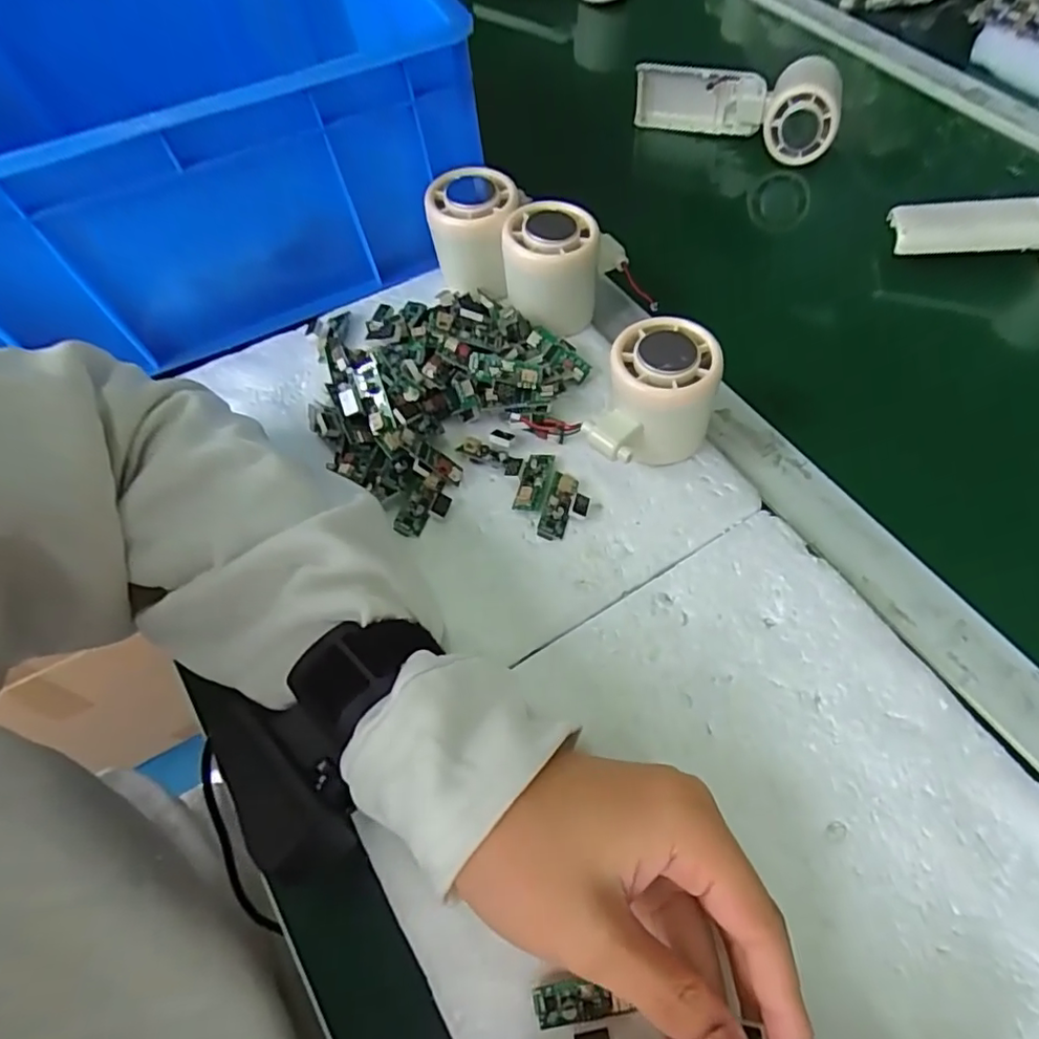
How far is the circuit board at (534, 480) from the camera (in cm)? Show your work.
Edge pixels: (544, 454), (524, 511)
Actual size ≈ 3.3 cm
Size in the image = sqrt((544 - 524)^2 + (511 - 454)^2) = 60 px
Focal length ≈ 610 px
Depth = focal length * actual size / size in the image = 610 * 3.3 / 60 = 33.5 cm
